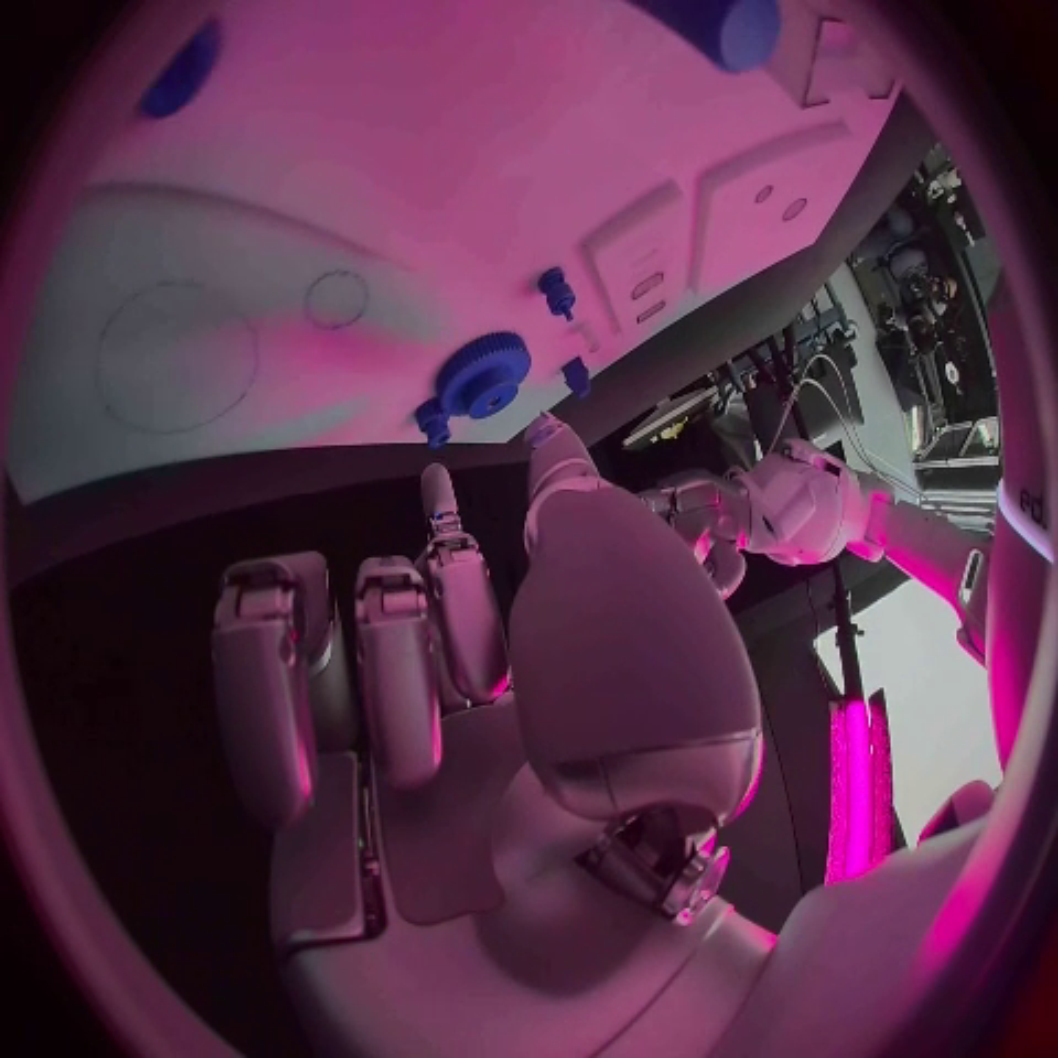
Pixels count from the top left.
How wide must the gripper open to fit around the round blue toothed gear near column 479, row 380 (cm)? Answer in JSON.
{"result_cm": 5.6}
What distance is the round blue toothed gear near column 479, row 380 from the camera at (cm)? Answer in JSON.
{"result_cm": 16.1}
